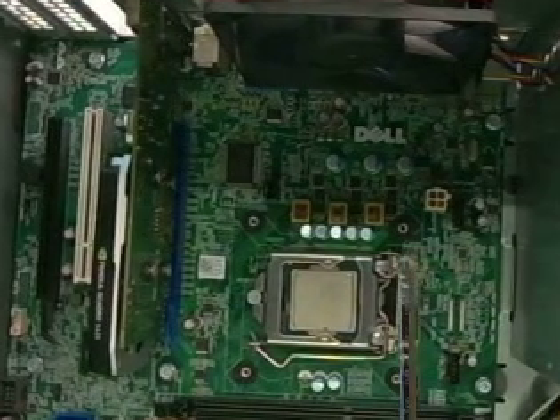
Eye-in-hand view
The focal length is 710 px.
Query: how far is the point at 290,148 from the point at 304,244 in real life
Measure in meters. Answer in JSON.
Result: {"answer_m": 0.049}
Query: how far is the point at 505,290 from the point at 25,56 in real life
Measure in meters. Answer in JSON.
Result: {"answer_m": 0.271}
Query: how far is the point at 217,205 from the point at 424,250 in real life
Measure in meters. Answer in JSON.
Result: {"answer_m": 0.105}
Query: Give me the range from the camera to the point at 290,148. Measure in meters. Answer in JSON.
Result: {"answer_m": 0.358}
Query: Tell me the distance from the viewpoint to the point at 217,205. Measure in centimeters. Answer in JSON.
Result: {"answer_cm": 36.0}
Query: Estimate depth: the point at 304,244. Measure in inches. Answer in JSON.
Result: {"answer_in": 13.9}
